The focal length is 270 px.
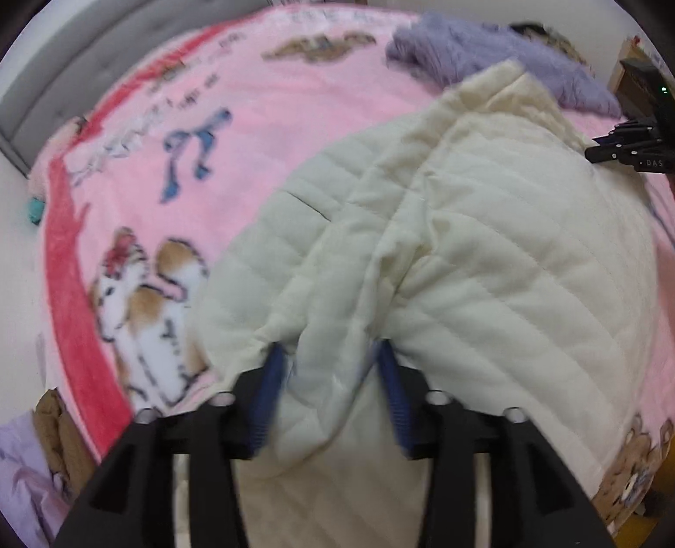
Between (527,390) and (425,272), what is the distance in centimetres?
7.3

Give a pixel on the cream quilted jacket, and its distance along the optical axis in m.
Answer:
(490, 253), 0.110 m

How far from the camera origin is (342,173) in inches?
5.99

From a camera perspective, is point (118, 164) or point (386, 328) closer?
point (386, 328)

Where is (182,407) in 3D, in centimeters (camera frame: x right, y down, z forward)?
(-13.4, 11.4, 18.2)

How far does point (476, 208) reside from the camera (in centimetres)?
12.1

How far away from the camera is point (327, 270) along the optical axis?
12.3 centimetres

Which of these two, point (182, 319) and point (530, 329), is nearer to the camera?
point (530, 329)

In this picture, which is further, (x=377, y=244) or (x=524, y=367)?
(x=377, y=244)

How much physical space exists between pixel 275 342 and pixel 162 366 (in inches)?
6.56

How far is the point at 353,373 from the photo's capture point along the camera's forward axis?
0.348 ft

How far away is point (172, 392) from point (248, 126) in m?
0.333

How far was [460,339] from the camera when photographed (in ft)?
0.345

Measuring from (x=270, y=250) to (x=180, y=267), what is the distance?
155 mm

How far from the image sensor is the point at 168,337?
0.206m

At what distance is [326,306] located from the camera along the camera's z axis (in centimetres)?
11.5

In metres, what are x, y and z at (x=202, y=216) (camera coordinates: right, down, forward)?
(-0.145, -0.063, 0.258)

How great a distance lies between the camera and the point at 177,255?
0.244 metres
